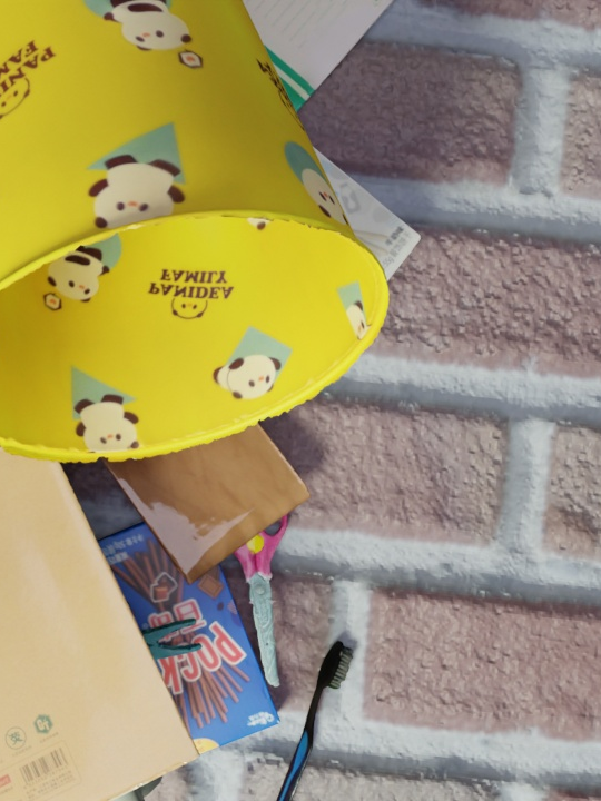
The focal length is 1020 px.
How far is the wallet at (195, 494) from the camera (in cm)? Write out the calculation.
Edges: (147, 524), (269, 437)
Actual size across the view ≈ 9.8 cm
Apparent size = √((269 − 147)² + (524 − 437)²) = 150 px
Depth = focal length × actual size ÷ apparent size = 1020 × 9.8 ÷ 150 = 66.6 cm
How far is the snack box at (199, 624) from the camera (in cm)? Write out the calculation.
Edges: (144, 524), (245, 737)
Actual size across the view ≈ 15.7 cm
Apparent size = √((245 − 144)² + (737 − 524)²) = 236 px
Depth = focal length × actual size ÷ apparent size = 1020 × 15.7 ÷ 236 = 67.9 cm
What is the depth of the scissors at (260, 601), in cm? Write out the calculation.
Edges: (282, 516), (273, 687)
Actual size across the view ≈ 11.3 cm
Apparent size = √((282 − 273)² + (687 − 516)²) = 171 px
Depth = focal length × actual size ÷ apparent size = 1020 × 11.3 ÷ 171 = 67.4 cm
